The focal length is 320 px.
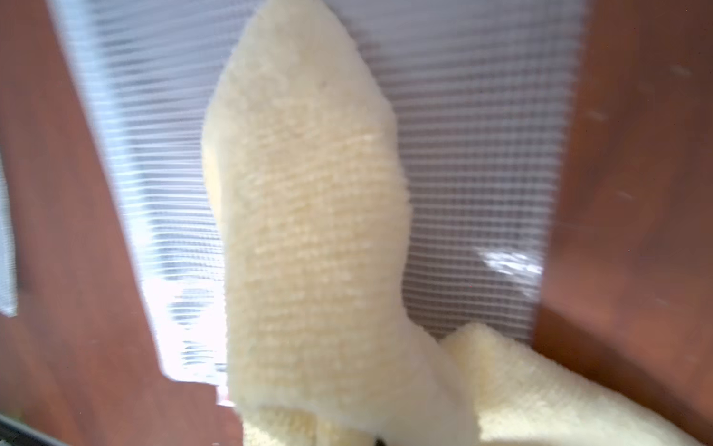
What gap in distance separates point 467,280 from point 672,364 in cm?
6.7

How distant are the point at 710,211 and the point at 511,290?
0.175 ft

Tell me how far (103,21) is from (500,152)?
0.149 m

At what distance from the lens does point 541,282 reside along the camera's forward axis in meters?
0.105

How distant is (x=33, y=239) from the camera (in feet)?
0.605

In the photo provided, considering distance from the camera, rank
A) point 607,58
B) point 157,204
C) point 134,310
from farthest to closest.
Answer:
point 134,310, point 157,204, point 607,58

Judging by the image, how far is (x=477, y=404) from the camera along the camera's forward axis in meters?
0.102

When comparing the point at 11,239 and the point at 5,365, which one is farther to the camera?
the point at 5,365

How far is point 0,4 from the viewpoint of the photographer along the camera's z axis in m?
0.135

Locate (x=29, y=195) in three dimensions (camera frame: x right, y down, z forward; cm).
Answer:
(-17.6, -1.4, 17.2)

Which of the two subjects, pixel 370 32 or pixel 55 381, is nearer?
pixel 370 32

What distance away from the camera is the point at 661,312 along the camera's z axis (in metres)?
0.097

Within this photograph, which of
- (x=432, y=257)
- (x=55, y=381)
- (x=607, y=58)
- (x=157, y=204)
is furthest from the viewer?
(x=55, y=381)

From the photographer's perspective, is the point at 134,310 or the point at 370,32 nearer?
the point at 370,32

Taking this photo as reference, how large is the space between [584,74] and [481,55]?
0.086 ft

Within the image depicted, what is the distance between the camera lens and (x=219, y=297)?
153mm

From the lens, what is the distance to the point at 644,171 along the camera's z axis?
0.287ft

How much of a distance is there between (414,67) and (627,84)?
54mm

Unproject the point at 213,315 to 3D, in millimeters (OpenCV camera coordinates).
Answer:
(-72, 44, 159)

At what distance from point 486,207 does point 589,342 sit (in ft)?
0.185

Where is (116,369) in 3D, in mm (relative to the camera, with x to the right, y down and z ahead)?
(-160, 91, 208)

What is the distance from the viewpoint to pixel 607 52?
0.082 metres

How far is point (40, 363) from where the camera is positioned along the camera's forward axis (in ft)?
0.786
